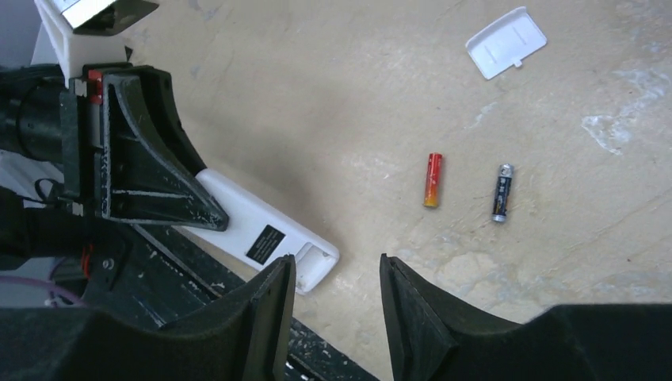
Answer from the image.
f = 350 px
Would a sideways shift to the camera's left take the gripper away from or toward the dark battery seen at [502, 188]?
away from
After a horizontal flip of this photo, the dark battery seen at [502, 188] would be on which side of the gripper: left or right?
left
